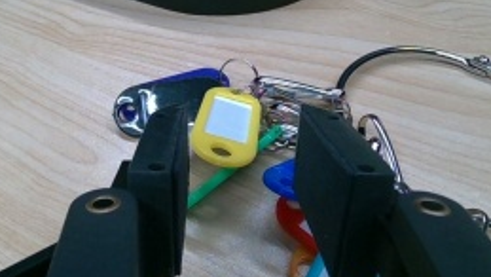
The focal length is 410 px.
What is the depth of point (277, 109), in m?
0.153
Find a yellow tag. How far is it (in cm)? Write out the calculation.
Location: (228, 116)
Edges: (196, 124), (257, 130)
Apparent size = sqrt((257 - 196)^2 + (130 - 124)^2) = 61 px
True size: about 2.0 cm
Depth = focal length * true size / apparent size = 410 * 2.0 / 61 = 13.4 cm
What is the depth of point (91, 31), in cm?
21.2
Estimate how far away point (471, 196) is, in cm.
14.4
